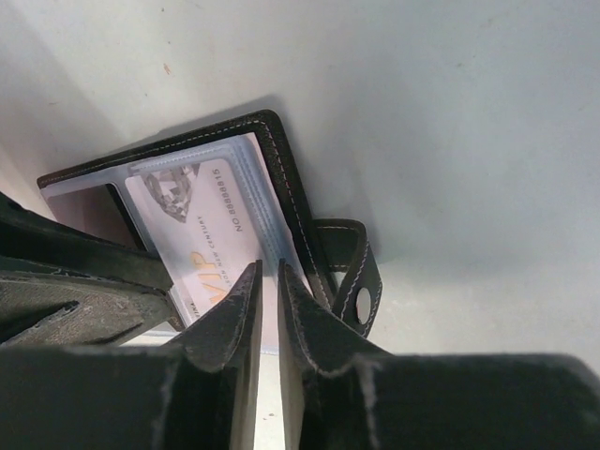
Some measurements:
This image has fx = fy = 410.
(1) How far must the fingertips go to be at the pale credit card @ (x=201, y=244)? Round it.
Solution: 0.03 m
